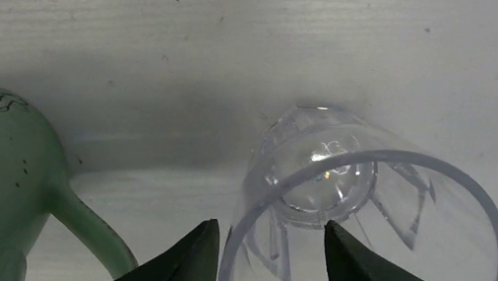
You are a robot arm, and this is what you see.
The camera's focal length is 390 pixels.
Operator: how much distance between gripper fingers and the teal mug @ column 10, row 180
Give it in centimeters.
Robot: 9.0 centimeters
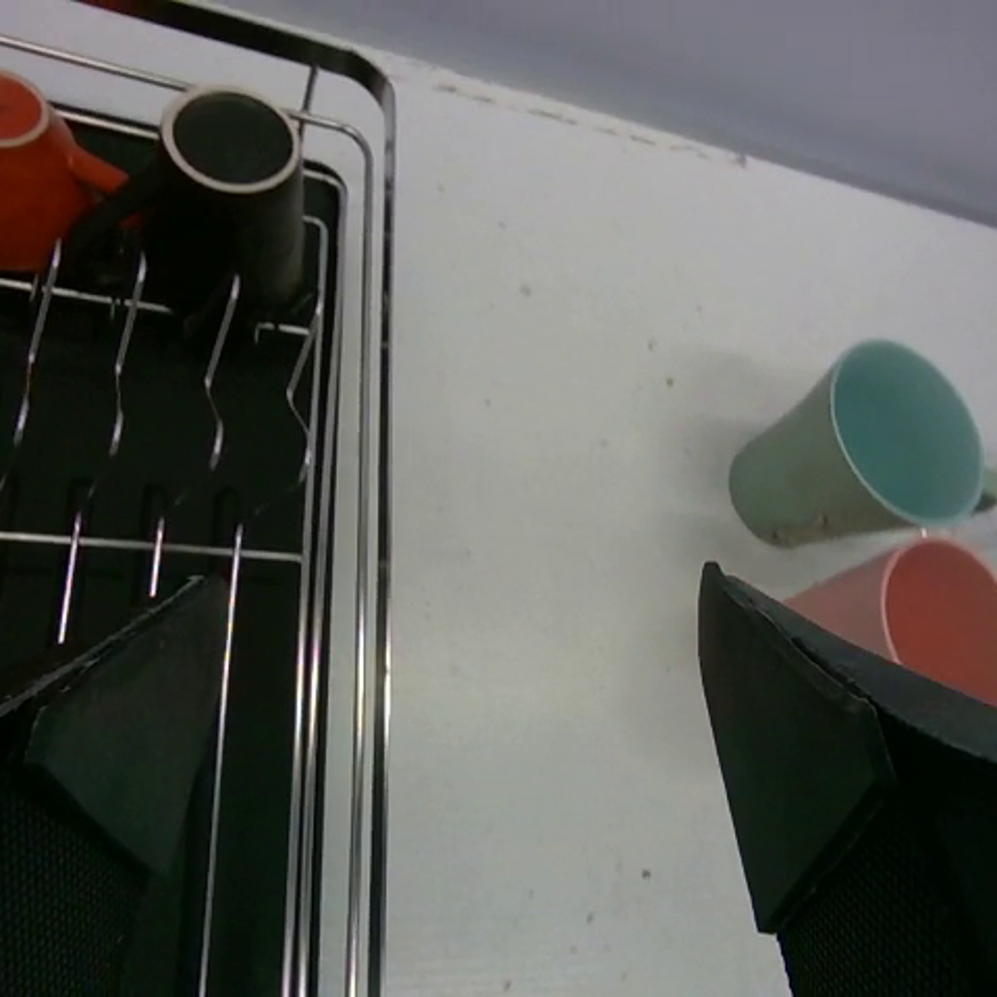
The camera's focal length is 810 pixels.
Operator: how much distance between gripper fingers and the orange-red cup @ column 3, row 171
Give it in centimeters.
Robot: 26.9 centimeters
